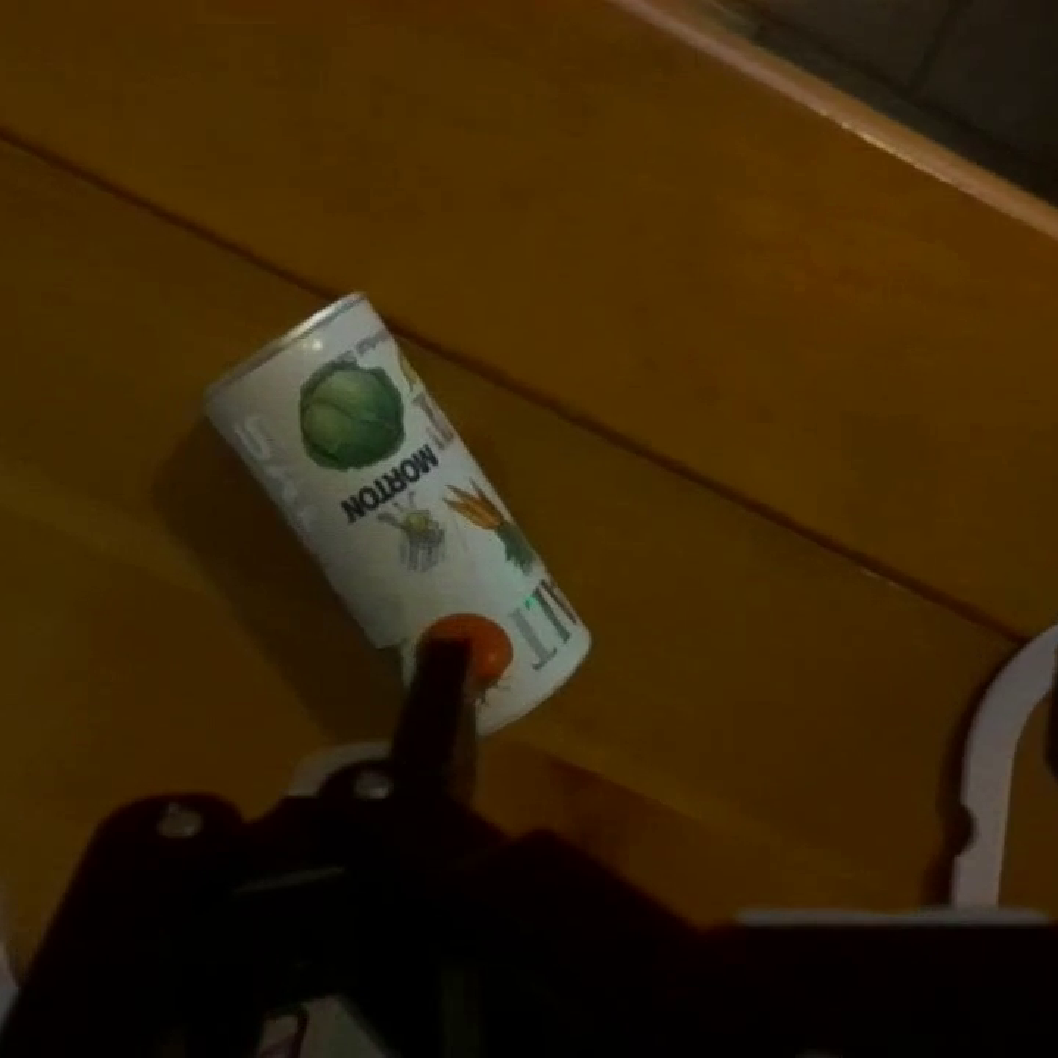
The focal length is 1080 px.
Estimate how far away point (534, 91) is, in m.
0.228
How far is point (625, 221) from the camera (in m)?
0.234
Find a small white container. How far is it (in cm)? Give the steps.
Pixel: (326, 413)
Edges: (275, 341), (530, 708)
Apparent span = sqrt((530 - 275)**2 + (708 - 341)**2) = 447 px
Real span ~ 8.7 cm
Depth = focal length * real span / apparent span = 1080 * 8.7 / 447 = 21.0 cm
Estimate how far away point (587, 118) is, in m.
0.229
